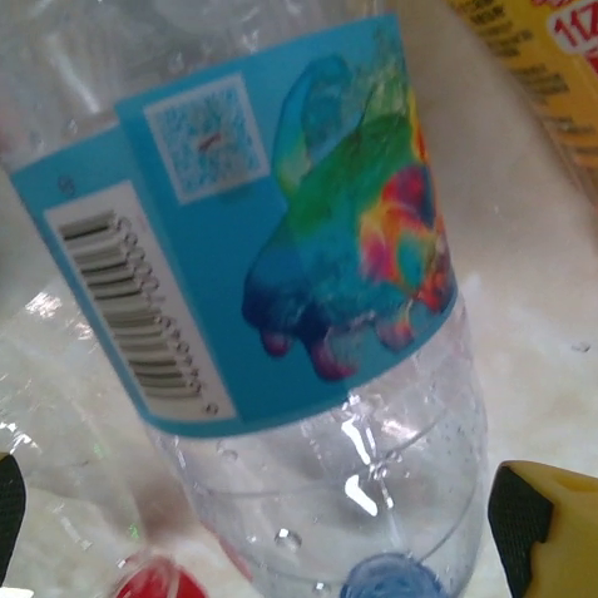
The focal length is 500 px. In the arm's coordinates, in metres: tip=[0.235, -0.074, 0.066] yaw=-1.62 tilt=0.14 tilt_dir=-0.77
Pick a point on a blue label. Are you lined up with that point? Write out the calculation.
Blue label: at (245, 237)
Going straight down, the gripper lands at: (239, 352)
Error right in the picture ≈ -0.004 m
Error up in the picture ≈ 0.051 m
Picture right, in the arm's axes = (cos(yaw), sin(yaw)) = (cos(-1.62), sin(-1.62)) = (-0.049, -0.999)
Picture up, in the arm's axes = (-sin(yaw), cos(yaw)) = (0.999, -0.049)
Move = error right × picture right + error up × picture up = -0.004 × (-0.049, -0.999) + 0.051 × (0.999, -0.049) = (0.051, 0.001) m
New position = tip + move = (0.235, -0.074) + (0.051, 0.001) = (0.286, -0.073) m
Distance to move = √(0.051² + 0.001²) = 0.051 m
Lined up (within 0.02 m)? 0.051 ≥ 0.02, so no
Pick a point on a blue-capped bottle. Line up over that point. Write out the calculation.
Blue-capped bottle: at (215, 158)
Going straight down, the gripper lands at: (239, 352)
Error right in the picture ≈ -0.007 m
Error up in the picture ≈ 0.061 m
Picture right, in the arm's axes = (cos(yaw), sin(yaw)) = (cos(-1.62), sin(-1.62)) = (-0.049, -0.999)
Picture up, in the arm's axes = (-sin(yaw), cos(yaw)) = (0.999, -0.049)
Move = error right × picture right + error up × picture up = -0.007 × (-0.049, -0.999) + 0.061 × (0.999, -0.049) = (0.061, 0.004) m
New position = tip + move = (0.235, -0.074) + (0.061, 0.004) = (0.296, -0.070) m
Distance to move = √(0.061² + 0.004²) = 0.061 m
Already lined up (within 0.02 m)? 0.061 ≥ 0.02, so no
